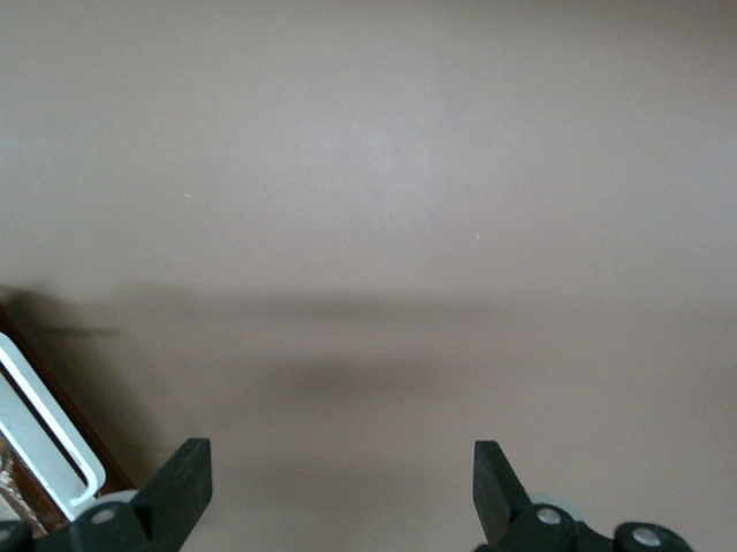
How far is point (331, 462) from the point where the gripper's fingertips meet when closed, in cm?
44.0

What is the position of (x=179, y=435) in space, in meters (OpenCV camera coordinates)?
(-0.243, 0.193, 0.560)

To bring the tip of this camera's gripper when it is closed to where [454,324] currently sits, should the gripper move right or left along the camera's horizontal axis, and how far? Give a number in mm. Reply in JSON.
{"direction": "right", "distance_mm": 110}

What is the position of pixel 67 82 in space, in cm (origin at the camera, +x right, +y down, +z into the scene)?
(-32.7, -21.5, 47.7)

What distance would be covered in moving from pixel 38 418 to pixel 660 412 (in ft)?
2.227

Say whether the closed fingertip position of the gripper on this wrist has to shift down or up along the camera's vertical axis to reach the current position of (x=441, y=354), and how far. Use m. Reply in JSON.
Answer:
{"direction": "down", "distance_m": 0.035}

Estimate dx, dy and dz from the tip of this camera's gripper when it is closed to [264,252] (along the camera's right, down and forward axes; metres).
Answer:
(-0.111, -0.087, 0.348)

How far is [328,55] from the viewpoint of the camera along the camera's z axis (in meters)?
0.472

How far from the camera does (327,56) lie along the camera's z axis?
472mm

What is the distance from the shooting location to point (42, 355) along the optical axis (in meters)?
0.538

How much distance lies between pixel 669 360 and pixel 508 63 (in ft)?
1.301

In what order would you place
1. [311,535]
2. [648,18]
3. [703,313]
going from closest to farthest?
[648,18], [703,313], [311,535]

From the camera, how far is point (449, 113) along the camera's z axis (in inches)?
19.00

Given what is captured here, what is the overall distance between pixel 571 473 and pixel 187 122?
2.046 ft

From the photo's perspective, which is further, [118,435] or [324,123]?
[118,435]

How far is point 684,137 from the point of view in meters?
0.487

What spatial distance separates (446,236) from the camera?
1.667 ft

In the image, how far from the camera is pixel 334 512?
1.895 feet

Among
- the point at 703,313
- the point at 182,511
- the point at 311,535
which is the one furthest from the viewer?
the point at 311,535

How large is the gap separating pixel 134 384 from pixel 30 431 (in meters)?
0.157

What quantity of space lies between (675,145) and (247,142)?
471 millimetres

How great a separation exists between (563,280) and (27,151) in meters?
0.620

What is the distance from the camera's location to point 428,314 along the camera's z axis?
0.526 meters

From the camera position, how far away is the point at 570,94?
47.9cm

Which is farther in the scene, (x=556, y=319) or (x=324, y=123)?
(x=556, y=319)

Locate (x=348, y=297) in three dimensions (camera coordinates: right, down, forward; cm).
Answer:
(-2.7, 1.8, 52.2)

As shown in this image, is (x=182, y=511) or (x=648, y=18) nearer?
(x=182, y=511)
